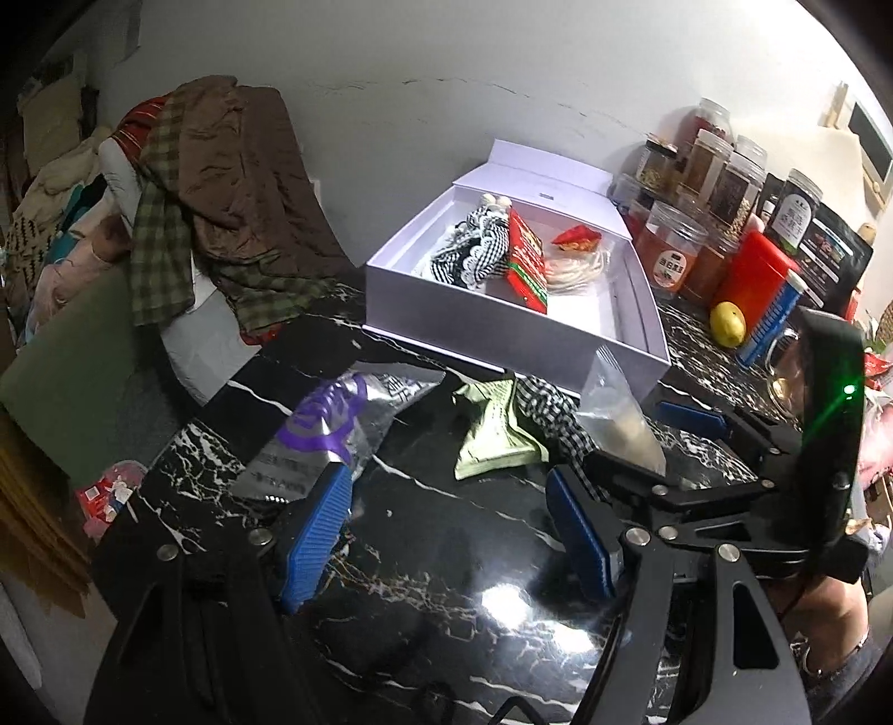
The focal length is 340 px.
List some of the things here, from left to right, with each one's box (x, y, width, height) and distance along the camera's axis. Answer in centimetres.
1. brown jacket: [179, 76, 173, 201], 51.1 cm
2. silver purple snack bag: [231, 362, 214, 140], 15.9 cm
3. white cardboard box: [366, 141, 304, 259], 40.1 cm
4. green snack packet: [454, 380, 95, 100], 19.0 cm
5. red food packet: [507, 209, 41, 105], 27.6 cm
6. red food packet: [551, 225, 51, 27], 31.0 cm
7. clear plastic pouch: [574, 345, 92, 131], 17.1 cm
8. clear spice jar: [634, 202, 74, 97], 33.3 cm
9. clear spice jar: [636, 134, 42, 60], 40.5 cm
10. clear spice jar: [680, 234, 60, 73], 33.8 cm
11. yellow lemon: [710, 301, 36, 48], 31.0 cm

